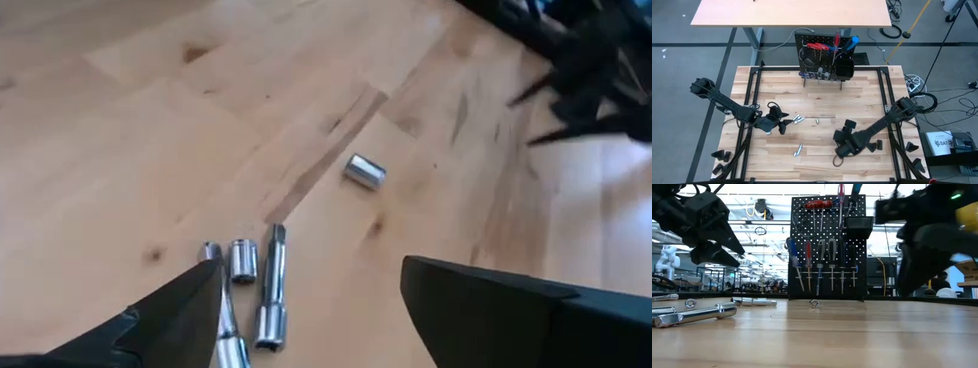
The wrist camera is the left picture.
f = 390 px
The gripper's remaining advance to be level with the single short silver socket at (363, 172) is 16.4 centimetres.
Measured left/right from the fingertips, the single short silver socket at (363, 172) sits 4.9 centimetres right.
